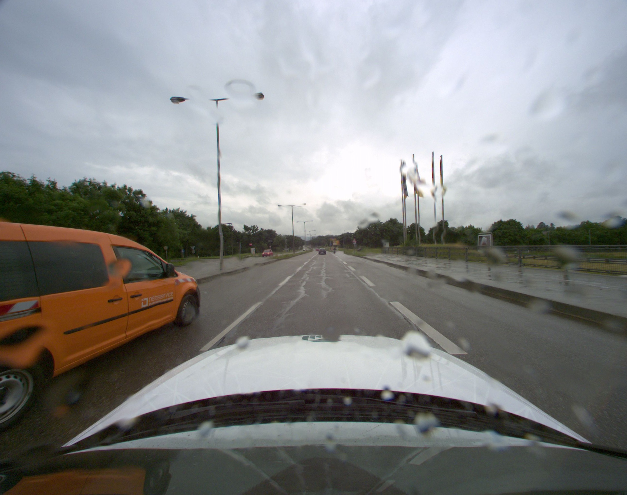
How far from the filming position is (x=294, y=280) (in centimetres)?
1069

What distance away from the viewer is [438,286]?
28.3 ft

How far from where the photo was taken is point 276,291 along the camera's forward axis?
795 centimetres

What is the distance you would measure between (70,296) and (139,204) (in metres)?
29.9

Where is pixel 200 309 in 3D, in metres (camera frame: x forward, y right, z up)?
(5.85, -2.93, -1.56)

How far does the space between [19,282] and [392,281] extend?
32.6ft

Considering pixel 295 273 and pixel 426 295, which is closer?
pixel 426 295

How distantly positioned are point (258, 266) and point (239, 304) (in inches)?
514

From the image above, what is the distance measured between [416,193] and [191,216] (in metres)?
61.9

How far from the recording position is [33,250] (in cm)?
227

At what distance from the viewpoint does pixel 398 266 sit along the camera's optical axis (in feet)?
54.7

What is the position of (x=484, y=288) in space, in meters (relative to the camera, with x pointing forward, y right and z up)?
(7.65, 5.43, -1.36)

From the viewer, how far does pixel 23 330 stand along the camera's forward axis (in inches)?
82.1

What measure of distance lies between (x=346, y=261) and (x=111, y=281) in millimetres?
22318

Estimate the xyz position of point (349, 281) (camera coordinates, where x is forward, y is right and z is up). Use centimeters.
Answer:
(1010, 134, -151)

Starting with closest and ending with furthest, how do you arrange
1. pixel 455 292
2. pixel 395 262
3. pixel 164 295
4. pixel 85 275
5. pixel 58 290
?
1. pixel 58 290
2. pixel 85 275
3. pixel 164 295
4. pixel 455 292
5. pixel 395 262

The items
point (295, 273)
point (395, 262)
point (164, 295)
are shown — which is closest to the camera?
point (164, 295)

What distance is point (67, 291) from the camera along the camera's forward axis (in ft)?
8.02

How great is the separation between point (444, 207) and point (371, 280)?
46645mm

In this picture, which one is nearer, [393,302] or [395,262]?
[393,302]

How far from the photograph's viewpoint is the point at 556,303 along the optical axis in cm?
526

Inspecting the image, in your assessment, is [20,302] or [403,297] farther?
[403,297]

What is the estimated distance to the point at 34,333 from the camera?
2170 millimetres
